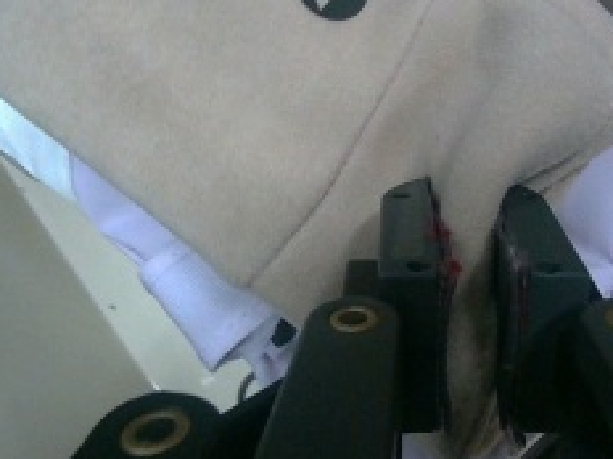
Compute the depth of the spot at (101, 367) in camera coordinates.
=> around 201 mm
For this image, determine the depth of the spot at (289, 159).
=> around 118 mm
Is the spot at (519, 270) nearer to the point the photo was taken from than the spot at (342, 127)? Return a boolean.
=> true
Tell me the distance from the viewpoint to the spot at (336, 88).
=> around 118 mm
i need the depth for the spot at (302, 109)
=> around 120 mm
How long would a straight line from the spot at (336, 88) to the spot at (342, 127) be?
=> around 9 mm
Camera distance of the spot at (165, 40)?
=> around 130 mm
